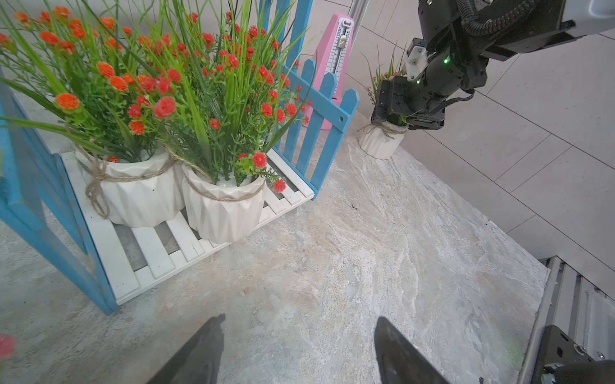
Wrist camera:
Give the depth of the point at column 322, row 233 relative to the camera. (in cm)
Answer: Somewhere near 31.7cm.
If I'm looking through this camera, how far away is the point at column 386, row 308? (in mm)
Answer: The camera is 271mm from the point at column 386, row 308.
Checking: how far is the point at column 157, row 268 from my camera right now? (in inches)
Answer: The depth is 8.5in.
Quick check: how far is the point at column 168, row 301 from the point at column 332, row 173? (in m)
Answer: Estimated: 0.307m.
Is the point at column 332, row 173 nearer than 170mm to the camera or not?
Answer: nope
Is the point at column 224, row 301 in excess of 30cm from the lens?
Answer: nope
